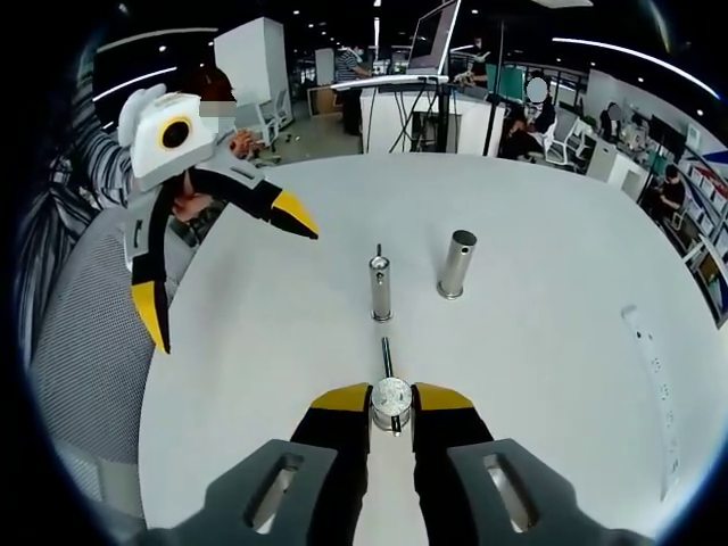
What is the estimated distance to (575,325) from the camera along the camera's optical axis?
18.4 centimetres

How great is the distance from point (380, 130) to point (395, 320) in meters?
1.945

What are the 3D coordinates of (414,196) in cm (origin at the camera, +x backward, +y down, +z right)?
(-33.9, -12.0, 5.2)

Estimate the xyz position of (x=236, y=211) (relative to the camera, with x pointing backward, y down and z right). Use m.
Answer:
(-0.338, -0.111, -0.240)

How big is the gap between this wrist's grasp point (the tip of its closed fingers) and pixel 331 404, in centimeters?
4.6

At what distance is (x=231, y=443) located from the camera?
4.93 inches

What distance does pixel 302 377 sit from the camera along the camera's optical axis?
0.553ft

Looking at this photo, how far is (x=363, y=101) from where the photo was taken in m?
1.514

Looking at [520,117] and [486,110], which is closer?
[486,110]

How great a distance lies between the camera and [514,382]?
0.157 metres

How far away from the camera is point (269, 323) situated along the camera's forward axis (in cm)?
20.0

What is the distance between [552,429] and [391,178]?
0.404 metres

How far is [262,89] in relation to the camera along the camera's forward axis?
2437 mm

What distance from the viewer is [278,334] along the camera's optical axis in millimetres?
193

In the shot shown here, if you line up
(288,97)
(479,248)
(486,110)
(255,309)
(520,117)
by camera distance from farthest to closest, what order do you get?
(288,97) → (520,117) → (486,110) → (479,248) → (255,309)

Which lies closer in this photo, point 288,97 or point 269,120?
point 269,120

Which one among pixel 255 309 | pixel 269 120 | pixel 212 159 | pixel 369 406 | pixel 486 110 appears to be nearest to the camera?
pixel 369 406

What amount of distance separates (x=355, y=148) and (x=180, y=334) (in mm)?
2820

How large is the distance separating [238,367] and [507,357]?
23.0 centimetres

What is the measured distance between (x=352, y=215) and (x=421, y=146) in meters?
2.288

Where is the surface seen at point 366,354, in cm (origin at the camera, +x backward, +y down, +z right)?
(-18.2, 6.1, -1.0)

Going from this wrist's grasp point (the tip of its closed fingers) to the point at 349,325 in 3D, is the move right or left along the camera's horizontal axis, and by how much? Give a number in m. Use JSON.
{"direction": "left", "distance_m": 0.029}

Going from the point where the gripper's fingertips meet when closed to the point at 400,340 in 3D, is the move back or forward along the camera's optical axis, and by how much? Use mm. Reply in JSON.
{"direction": "forward", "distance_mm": 63}

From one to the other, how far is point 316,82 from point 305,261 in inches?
198.25

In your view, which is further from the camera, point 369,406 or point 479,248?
point 479,248

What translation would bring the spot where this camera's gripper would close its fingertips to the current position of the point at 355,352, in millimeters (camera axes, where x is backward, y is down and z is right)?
(-58, -2, -23)

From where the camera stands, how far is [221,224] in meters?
0.316
